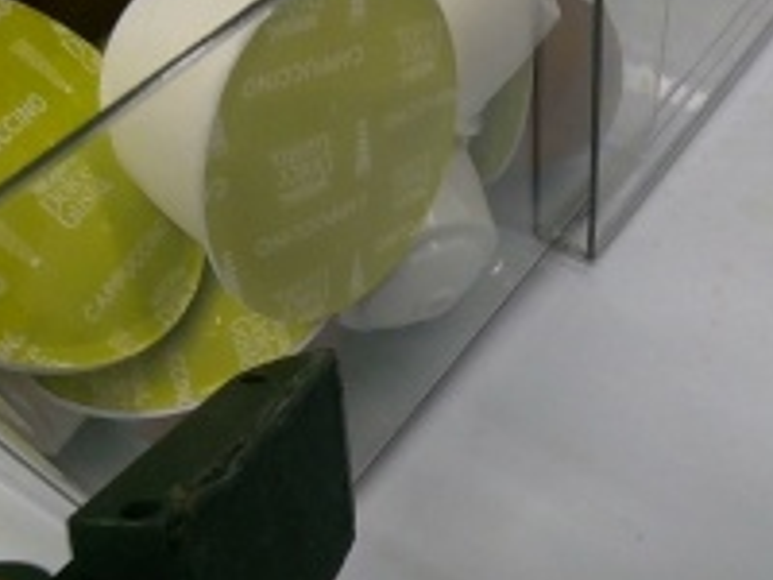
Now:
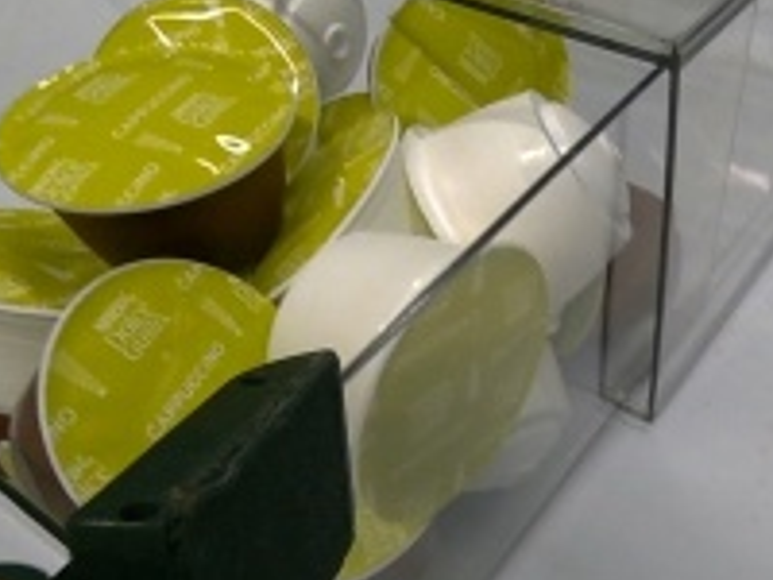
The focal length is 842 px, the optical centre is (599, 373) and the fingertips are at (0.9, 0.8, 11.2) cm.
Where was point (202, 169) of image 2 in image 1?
out of view
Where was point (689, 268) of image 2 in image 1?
[629, 106]
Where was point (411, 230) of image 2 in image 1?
out of view
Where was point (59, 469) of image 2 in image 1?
out of view
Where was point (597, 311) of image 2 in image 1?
[524, 127]
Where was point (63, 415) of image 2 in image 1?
out of view
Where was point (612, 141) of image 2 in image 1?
out of view
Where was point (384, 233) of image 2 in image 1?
out of view
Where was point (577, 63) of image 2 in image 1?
out of view
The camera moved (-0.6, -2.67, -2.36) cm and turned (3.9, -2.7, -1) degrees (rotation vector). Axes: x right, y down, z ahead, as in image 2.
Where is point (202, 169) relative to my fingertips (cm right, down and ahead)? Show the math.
Same point in image 1: out of view, so can't triangulate
Estimated depth ≈ 14.9 cm
Right of the camera = (x - centre x) * depth / focal length = (202 - 599) * 14.9 / 842 = -7.0 cm
Down from the camera = (y - centre y) * depth / focal length = (169 - 373) * 14.9 / 842 = -3.6 cm
From the fingertips = (right, down, depth) - fingertips = (-7.0, -3.6, 14.9) - (0.9, 0.8, 11.2) = (-7.9, -4.4, 3.7) cm
Between the fingers? no
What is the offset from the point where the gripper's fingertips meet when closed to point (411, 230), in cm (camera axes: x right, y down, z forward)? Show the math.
Same point in image 1: out of view, so can't triangulate
Estimated depth ≈ 16.7 cm
Right of the camera = (x - centre x) * depth / focal length = (411 - 599) * 16.7 / 842 = -3.7 cm
Down from the camera = (y - centre y) * depth / focal length = (230 - 373) * 16.7 / 842 = -2.8 cm
From the fingertips = (right, down, depth) - fingertips = (-3.7, -2.8, 16.7) - (0.9, 0.8, 11.2) = (-4.6, -3.6, 5.5) cm
Between the fingers? no
